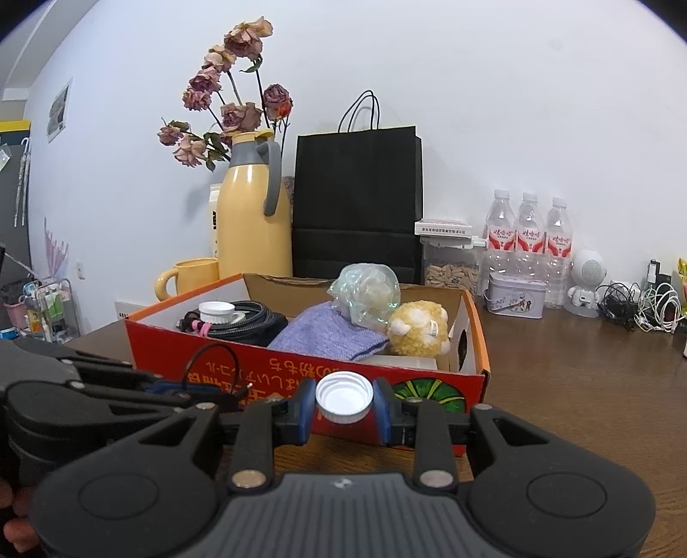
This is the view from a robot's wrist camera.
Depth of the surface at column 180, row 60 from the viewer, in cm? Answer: roughly 71.8 centimeters
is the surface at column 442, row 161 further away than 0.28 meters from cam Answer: yep
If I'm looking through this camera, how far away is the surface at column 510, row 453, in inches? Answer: roughly 2.4 inches
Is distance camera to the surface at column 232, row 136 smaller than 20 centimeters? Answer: nope
